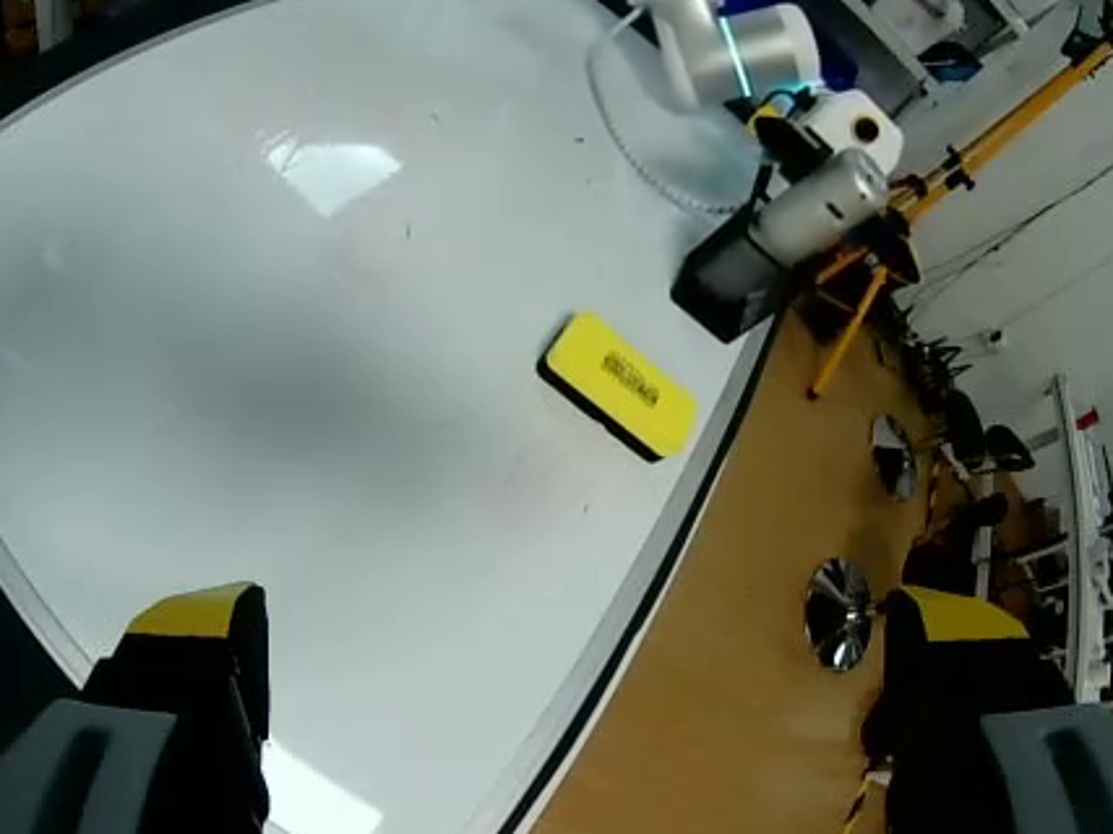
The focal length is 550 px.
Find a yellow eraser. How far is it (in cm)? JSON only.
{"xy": [619, 384], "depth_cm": 35.9}
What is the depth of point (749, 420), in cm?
162.8
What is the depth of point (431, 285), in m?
0.35
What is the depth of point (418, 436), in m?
0.30
